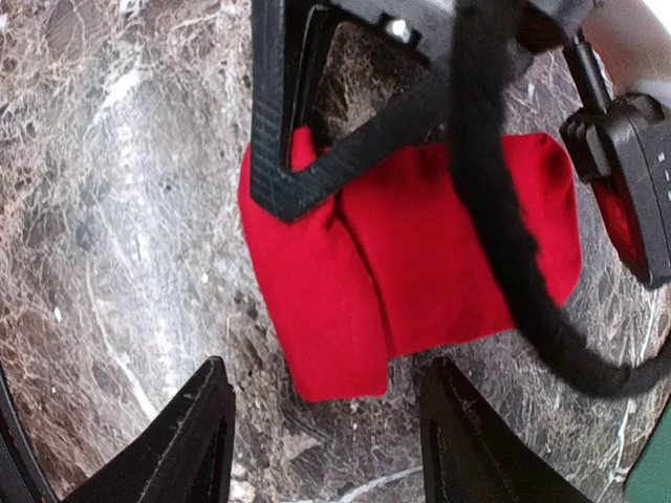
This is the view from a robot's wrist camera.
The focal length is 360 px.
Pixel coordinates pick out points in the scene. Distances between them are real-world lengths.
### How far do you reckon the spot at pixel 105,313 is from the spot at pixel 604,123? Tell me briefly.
approx 16.7 cm

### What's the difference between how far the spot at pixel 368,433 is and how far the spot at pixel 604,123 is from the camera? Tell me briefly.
Something like 6.7 cm.

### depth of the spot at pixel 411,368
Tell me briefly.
Approximately 13.4 cm.

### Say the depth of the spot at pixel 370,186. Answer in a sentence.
It's roughly 12.2 cm from the lens.

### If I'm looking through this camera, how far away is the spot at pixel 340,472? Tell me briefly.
13.2 cm from the camera.

